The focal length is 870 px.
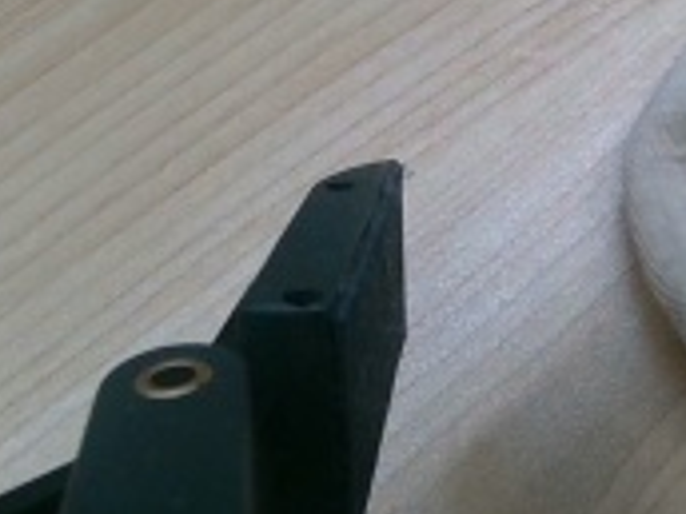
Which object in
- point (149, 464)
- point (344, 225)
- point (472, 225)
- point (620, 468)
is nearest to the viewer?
point (149, 464)

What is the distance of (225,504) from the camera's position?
58mm

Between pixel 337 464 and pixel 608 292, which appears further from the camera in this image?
pixel 608 292

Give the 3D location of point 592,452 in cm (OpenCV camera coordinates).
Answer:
(3.6, 2.9, 12.5)

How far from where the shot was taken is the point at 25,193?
0.169m

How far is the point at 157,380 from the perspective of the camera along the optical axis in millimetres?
73

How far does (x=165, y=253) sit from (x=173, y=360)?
3.33 inches

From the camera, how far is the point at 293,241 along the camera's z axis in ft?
0.283

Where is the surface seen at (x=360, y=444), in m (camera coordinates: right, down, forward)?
(0.002, 0.017, 0.081)

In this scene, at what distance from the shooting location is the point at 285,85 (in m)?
0.168

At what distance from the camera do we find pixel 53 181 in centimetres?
16.9

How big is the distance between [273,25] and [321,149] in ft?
0.108

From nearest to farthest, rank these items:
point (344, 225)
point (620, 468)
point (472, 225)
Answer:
1. point (344, 225)
2. point (620, 468)
3. point (472, 225)

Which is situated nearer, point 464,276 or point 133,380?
point 133,380

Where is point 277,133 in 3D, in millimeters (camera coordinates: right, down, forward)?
(-11, -23, 163)

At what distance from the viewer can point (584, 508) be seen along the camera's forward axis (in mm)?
121

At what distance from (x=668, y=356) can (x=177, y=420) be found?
0.087 metres

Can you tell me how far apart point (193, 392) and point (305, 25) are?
0.118 m

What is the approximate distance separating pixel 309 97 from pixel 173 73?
2.9cm

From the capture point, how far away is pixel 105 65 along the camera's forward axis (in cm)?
18.0

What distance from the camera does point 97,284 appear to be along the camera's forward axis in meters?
0.157

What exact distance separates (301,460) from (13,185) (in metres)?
0.112
